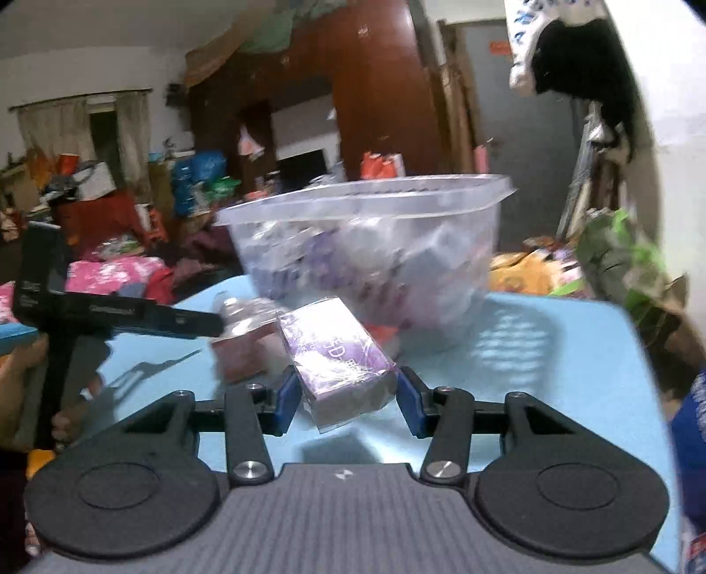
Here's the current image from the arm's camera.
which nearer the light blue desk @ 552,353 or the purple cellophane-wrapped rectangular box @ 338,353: purple cellophane-wrapped rectangular box
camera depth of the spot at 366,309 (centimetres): 27.2
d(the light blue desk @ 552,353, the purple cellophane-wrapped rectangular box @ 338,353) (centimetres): 19.2
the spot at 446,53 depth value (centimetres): 218.4
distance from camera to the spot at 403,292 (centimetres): 24.4
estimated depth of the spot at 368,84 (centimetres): 215.2
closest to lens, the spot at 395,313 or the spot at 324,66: spot at 395,313
